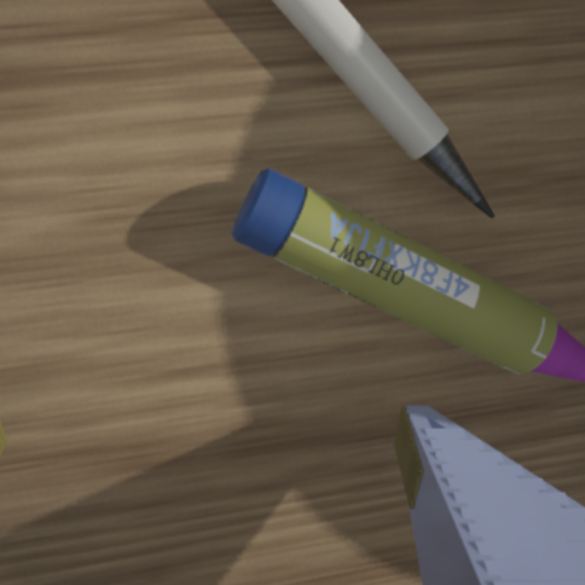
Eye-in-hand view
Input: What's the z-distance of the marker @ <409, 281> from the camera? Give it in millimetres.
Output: Relative to the camera, the marker @ <409, 281> sits at a depth of 113 mm.
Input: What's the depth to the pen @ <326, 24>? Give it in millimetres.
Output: From where the picture was taken, the pen @ <326, 24> is about 110 mm away.
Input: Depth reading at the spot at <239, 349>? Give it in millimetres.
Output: The estimated depth of the spot at <239, 349> from the camera is 125 mm.
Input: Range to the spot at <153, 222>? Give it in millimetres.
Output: The depth of the spot at <153, 222> is 118 mm.
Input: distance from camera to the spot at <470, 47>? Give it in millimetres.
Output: In this image, the depth of the spot at <470, 47> is roughly 125 mm.
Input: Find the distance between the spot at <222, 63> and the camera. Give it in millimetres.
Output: The spot at <222, 63> lies at roughly 116 mm from the camera.
